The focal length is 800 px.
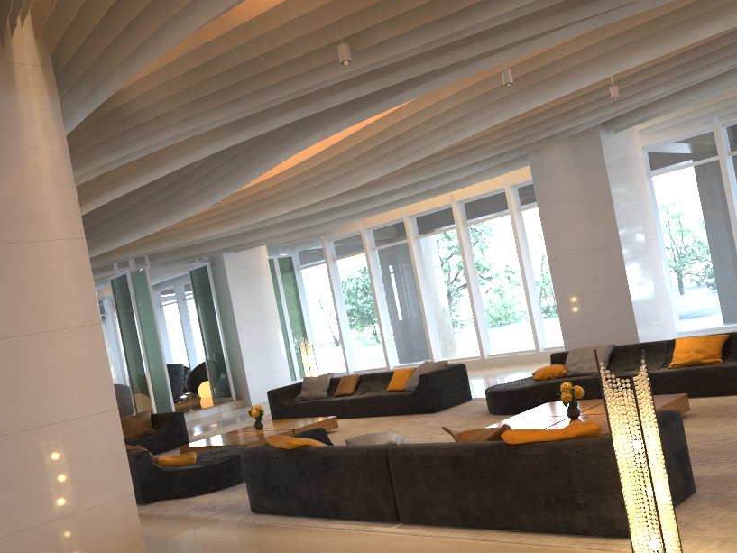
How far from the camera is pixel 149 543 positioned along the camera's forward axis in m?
6.83

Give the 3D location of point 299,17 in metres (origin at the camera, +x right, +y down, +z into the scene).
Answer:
(-0.52, -1.96, 6.17)

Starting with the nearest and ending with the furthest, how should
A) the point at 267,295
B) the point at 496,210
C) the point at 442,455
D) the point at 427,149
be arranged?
the point at 442,455 < the point at 427,149 < the point at 496,210 < the point at 267,295

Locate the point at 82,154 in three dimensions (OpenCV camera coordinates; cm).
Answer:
(-283, -120, 808)

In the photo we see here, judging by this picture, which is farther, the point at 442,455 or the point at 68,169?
the point at 68,169

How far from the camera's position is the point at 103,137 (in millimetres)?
7753

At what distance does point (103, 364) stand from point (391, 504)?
2.32m

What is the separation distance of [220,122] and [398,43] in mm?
1970

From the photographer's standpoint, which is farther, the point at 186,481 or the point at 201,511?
the point at 186,481

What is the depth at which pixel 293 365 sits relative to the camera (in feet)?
64.8

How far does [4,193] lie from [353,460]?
10.2 ft

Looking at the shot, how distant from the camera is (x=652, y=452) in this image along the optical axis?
3.87m

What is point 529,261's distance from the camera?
1568 cm

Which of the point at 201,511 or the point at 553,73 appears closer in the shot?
the point at 201,511

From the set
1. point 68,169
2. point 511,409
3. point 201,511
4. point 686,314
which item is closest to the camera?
point 68,169

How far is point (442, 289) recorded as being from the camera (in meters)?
17.3

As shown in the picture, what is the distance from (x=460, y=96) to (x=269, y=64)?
3300mm

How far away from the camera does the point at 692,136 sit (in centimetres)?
1323

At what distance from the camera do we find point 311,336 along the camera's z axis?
67.2 feet

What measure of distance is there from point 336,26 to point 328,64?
429 mm

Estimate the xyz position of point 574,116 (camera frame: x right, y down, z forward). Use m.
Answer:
(2.68, -2.08, 10.42)

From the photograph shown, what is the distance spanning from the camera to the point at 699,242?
13302mm

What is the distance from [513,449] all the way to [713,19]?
4603 millimetres
